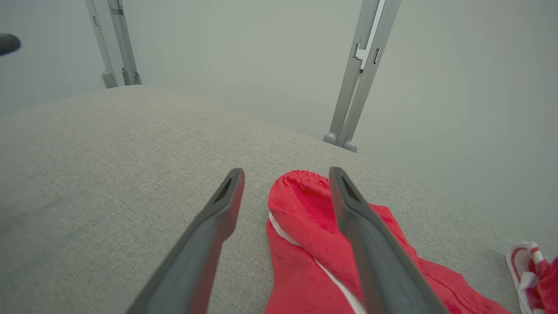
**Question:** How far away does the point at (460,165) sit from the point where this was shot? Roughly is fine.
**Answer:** 22 inches, roughly.

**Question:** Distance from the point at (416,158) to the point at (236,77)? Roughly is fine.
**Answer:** Best guess: 25 inches.

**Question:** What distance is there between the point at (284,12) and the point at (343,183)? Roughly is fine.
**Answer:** Around 26 inches.

